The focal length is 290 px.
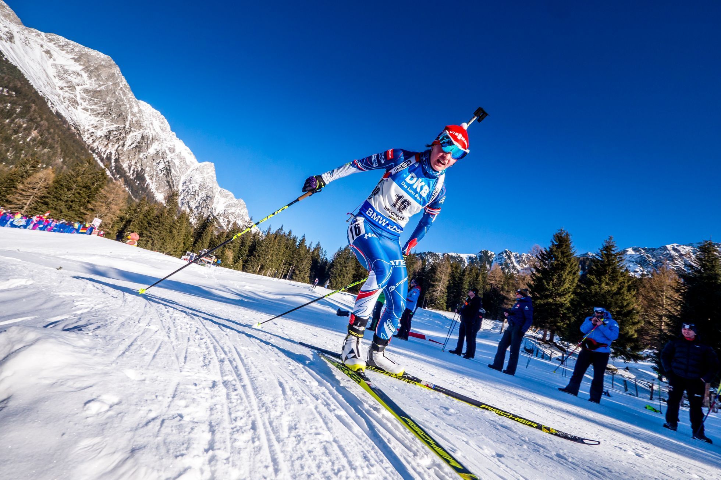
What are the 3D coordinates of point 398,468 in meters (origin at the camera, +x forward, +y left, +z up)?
(1.27, -0.17, -1.00)

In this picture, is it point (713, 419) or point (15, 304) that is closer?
point (15, 304)

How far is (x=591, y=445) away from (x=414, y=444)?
174 cm

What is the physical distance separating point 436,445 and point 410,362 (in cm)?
288

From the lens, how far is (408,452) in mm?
1421

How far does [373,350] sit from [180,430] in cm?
213

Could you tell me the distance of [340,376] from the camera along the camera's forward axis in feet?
7.93

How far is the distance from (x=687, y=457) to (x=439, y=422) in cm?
254

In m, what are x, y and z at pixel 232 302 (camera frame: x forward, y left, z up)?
(7.62, 3.35, -1.64)

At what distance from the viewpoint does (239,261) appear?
6850 centimetres

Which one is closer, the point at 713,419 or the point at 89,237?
the point at 713,419

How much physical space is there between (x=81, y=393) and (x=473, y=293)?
855 cm

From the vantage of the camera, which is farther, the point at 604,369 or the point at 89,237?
the point at 89,237

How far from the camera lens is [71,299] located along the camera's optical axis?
268 cm

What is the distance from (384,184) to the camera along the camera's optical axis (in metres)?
3.28

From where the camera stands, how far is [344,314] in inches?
213

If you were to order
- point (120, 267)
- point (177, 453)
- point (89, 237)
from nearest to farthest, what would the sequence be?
point (177, 453), point (120, 267), point (89, 237)

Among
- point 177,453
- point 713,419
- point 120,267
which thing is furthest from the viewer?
point 120,267

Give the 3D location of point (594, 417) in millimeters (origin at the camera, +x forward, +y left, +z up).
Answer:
(3463, -2782, -2116)

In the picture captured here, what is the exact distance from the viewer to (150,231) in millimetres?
52094

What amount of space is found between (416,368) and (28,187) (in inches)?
2284

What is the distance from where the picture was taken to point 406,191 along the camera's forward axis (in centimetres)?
322

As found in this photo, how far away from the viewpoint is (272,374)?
2021 millimetres
